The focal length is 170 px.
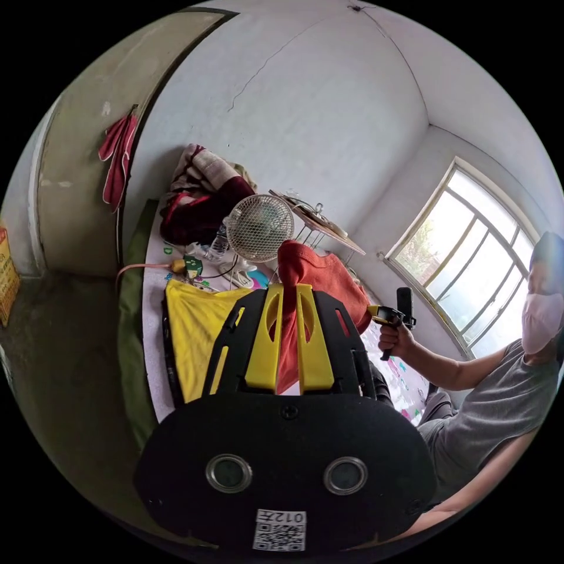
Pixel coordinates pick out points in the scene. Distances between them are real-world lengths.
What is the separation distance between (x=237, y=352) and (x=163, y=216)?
3.392ft

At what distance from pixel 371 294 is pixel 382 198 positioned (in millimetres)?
1362

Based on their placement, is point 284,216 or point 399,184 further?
point 399,184

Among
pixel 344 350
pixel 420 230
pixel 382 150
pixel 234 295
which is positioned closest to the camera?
pixel 344 350

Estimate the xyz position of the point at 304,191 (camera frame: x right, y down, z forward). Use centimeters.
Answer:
(18.0, -88.2, 140.2)

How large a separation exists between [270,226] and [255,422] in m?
0.604

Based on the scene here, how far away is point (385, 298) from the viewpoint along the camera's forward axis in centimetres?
187.1

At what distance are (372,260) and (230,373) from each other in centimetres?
233.5

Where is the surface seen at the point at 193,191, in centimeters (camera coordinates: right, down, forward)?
(-50.7, -52.3, 74.5)

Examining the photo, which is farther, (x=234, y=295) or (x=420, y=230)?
(x=420, y=230)

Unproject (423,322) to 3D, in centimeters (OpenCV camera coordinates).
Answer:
(163.5, 43.4, 150.9)

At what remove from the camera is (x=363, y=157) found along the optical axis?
1.321m

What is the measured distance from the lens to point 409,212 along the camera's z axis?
64.19 inches

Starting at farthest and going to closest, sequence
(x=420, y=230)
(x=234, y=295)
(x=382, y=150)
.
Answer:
(x=420, y=230), (x=382, y=150), (x=234, y=295)

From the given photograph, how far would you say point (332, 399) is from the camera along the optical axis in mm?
50

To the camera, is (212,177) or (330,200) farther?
(330,200)

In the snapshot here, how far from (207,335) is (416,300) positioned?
82.79 inches

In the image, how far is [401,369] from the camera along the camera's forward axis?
0.947 m

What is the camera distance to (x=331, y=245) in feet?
7.281

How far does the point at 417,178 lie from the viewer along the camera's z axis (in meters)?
1.480

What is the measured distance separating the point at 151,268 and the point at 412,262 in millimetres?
2485

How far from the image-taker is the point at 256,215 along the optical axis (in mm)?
553

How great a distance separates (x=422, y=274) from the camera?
1655 mm
